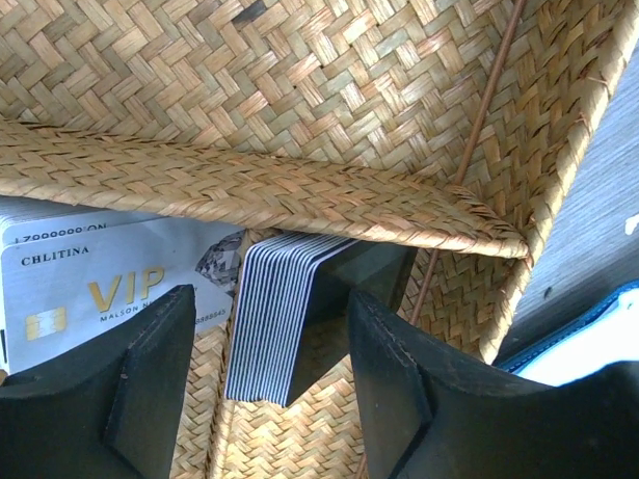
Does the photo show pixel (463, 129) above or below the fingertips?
Above
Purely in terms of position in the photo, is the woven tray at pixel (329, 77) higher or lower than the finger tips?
Higher
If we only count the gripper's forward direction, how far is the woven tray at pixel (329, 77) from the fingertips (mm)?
Around 66 mm
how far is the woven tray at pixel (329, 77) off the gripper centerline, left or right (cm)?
Right 2 cm
